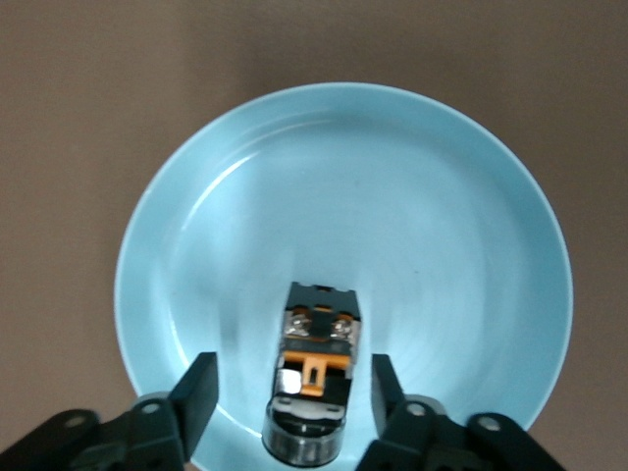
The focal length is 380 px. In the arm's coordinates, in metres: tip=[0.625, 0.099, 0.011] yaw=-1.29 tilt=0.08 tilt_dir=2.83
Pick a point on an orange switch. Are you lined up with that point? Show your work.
Orange switch: pixel (314, 357)
Spot straight below the gripper: (293, 383)
Error right in the image ≈ 0.011 m
Error up in the image ≈ 0.023 m
Image right, in the arm's axes = (cos(yaw), sin(yaw)) = (cos(-1.29), sin(-1.29)) = (0.277, -0.961)
Image up, in the arm's axes = (-sin(yaw), cos(yaw)) = (0.961, 0.277)
Move = error right × image right + error up × image up = 0.011 × (0.277, -0.961) + 0.023 × (0.961, 0.277) = (0.025, -0.004) m
Target = tip + move = (0.625, 0.099) + (0.025, -0.004) = (0.650, 0.095) m
Distance to move = √(0.025² + (-0.004)²) = 0.025 m
Lined up (within 0.02 m)? 0.025 ≥ 0.02, so no
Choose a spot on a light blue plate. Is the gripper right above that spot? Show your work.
Light blue plate: pixel (392, 195)
Spot straight below the gripper: (293, 383)
Error right in the image ≈ 0.044 m
Error up in the image ≈ 0.080 m
Image right, in the arm's axes = (cos(yaw), sin(yaw)) = (cos(-1.29), sin(-1.29)) = (0.277, -0.961)
Image up, in the arm's axes = (-sin(yaw), cos(yaw)) = (0.961, 0.277)
Move = error right × image right + error up × image up = 0.044 × (0.277, -0.961) + 0.080 × (0.961, 0.277) = (0.089, -0.020) m
Target = tip + move = (0.625, 0.099) + (0.089, -0.020) = (0.714, 0.079) m
Distance to move = √(0.089² + (-0.020)²) = 0.091 m
Lined up (within 0.02 m)? 0.091 ≥ 0.02, so no
